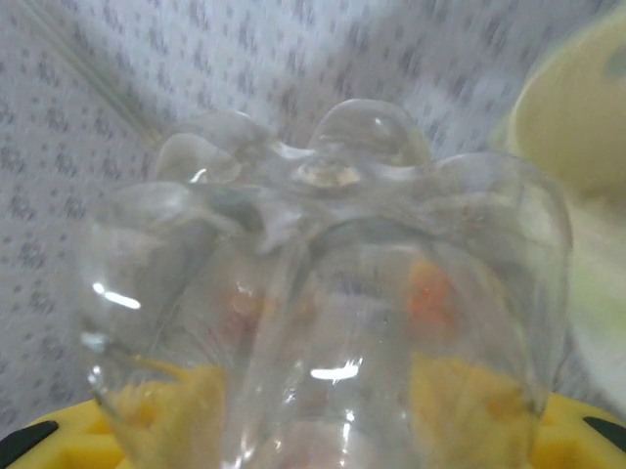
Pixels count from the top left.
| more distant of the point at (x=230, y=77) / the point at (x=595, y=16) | the point at (x=230, y=77) |
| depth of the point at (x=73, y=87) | 75.1cm |
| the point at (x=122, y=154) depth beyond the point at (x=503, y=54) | 32.0cm |
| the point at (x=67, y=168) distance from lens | 73.6cm |
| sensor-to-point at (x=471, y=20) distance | 48.8cm |
